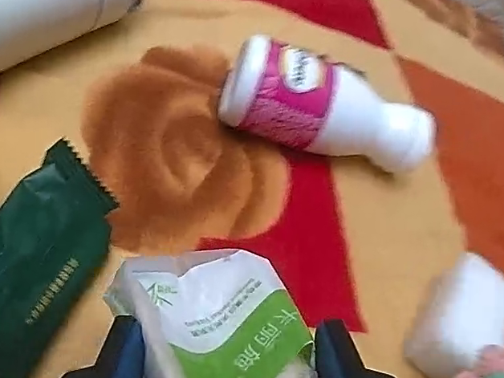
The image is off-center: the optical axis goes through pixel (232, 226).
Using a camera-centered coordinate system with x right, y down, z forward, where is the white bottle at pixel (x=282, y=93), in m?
(0.025, -0.057, 0.228)
